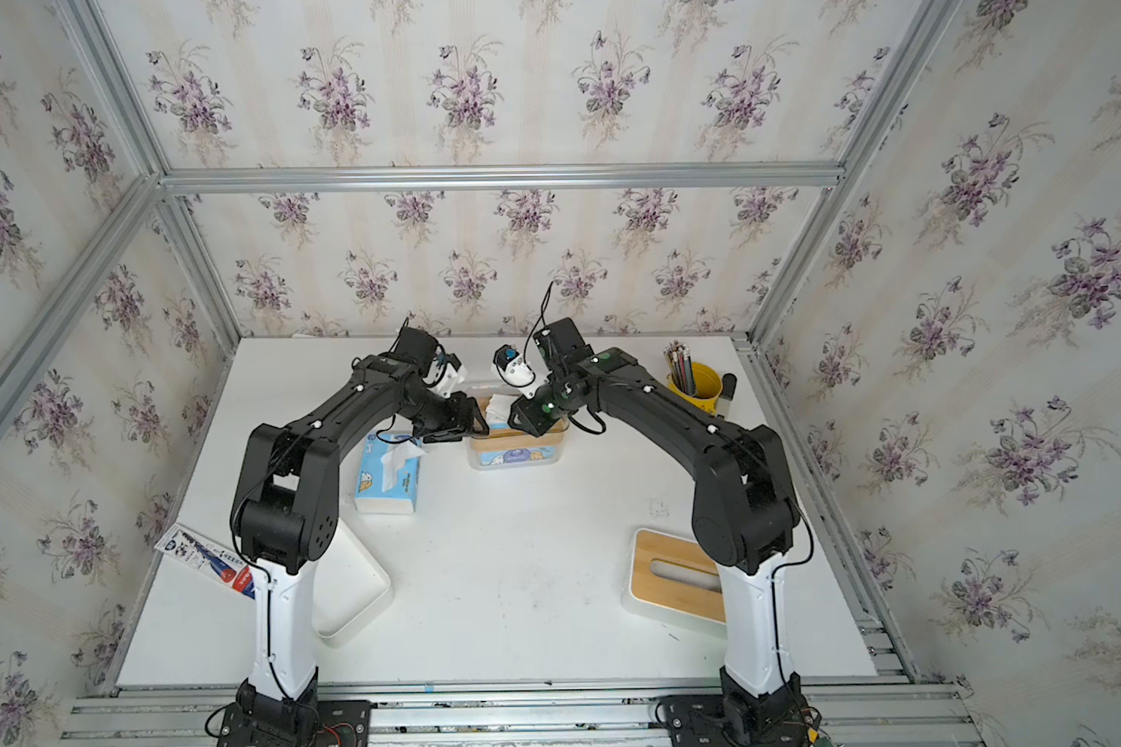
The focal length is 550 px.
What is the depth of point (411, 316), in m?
1.234
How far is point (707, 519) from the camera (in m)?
0.560
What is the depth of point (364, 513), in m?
0.965
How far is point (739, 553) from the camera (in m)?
0.547
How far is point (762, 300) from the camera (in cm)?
120.7
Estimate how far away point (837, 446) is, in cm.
104.2
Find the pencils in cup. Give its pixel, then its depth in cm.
(678, 358), 97.0 cm
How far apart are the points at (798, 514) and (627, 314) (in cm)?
73.6
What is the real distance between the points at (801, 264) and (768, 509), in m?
0.739
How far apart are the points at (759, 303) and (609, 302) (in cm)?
33.1
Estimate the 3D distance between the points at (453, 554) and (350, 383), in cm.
38.1
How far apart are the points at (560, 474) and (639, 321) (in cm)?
44.8
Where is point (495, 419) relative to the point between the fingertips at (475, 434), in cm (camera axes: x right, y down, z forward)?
3.5, -2.5, 3.8
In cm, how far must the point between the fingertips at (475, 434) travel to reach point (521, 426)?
8.9
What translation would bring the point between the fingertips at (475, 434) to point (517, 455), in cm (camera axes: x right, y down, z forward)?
7.6, 4.1, 3.1
